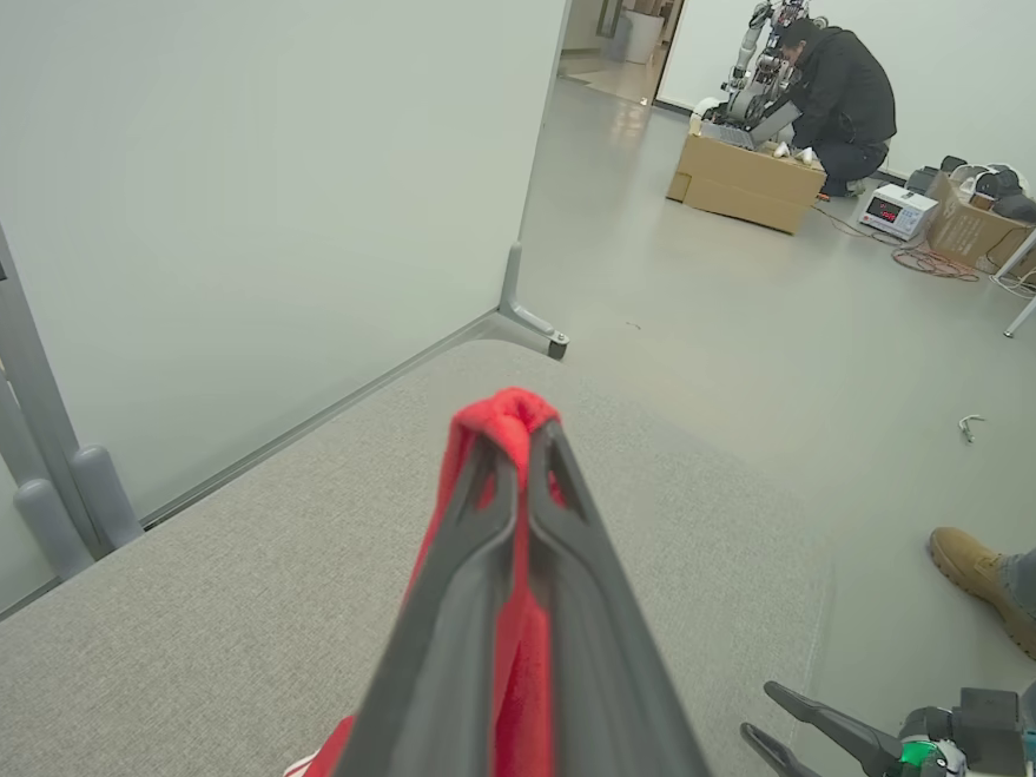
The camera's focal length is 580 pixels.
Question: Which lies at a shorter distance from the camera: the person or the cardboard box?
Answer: The cardboard box

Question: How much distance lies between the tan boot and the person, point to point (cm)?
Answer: 285cm

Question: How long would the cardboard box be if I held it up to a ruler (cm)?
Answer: 60cm

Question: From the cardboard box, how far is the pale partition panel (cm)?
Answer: 243cm

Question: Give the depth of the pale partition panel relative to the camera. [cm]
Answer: 67cm

